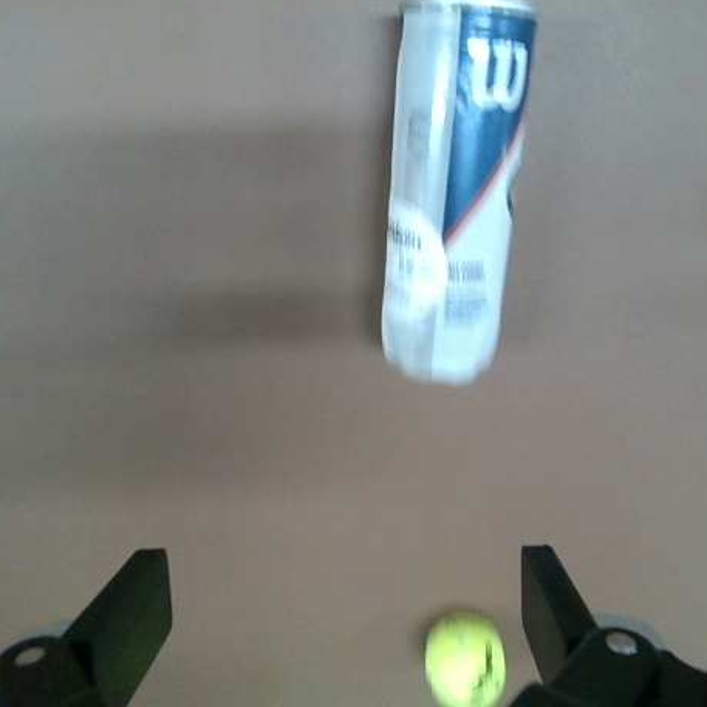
Could you tell me the side and height adjustment to line the gripper up with the can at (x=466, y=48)?
=> right 5.2 cm; up 18.6 cm
Is the can beyond where the jaws end up after a 7.4 cm advance along their pointing direction? Answer yes or no.
=> yes
